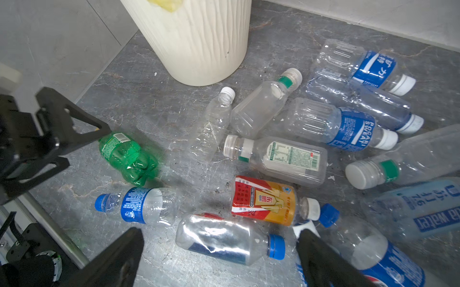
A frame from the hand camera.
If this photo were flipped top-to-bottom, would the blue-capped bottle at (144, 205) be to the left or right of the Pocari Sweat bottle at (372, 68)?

left

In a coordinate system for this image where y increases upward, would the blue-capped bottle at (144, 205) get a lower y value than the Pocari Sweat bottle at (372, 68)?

yes

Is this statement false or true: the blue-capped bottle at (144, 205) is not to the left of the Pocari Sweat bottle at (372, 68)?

false

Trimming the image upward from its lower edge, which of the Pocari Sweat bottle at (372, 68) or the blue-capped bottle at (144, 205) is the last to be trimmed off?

the Pocari Sweat bottle

